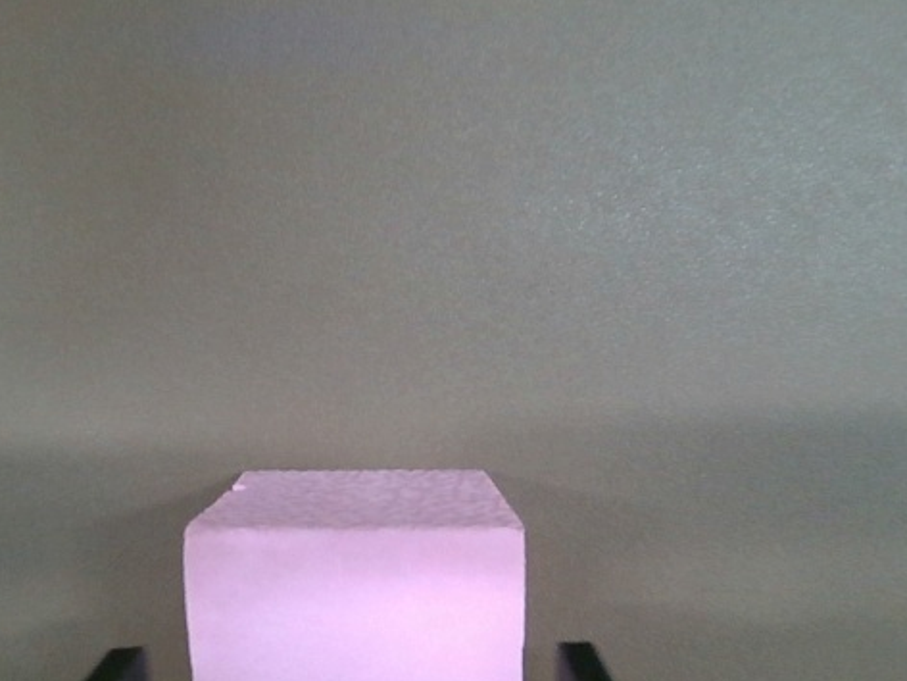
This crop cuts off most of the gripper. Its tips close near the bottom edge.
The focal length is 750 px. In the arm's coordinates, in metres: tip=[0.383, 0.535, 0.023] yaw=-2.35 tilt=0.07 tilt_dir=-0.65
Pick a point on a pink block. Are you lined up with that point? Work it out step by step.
Pink block: at (354, 597)
Spot straight below the gripper: (355, 658)
Gap right in the picture: about 0.003 m
Gap up in the picture: about 0.028 m
Picture right, in the arm's axes = (cos(yaw), sin(yaw)) = (cos(-2.35), sin(-2.35)) = (-0.703, -0.711)
Picture up, in the arm's axes = (-sin(yaw), cos(yaw)) = (0.711, -0.703)
Move = gap right * picture right + gap up * picture up = 0.003 * (-0.703, -0.711) + 0.028 * (0.711, -0.703) = (0.018, -0.022) m
Target = tip + move = (0.383, 0.535) + (0.018, -0.022) = (0.401, 0.513) m
Length of the move = sqrt(0.018^2 + (-0.022)^2) = 0.028 m
Lined up (within 0.02 m)? 0.028 >= 0.02, so no
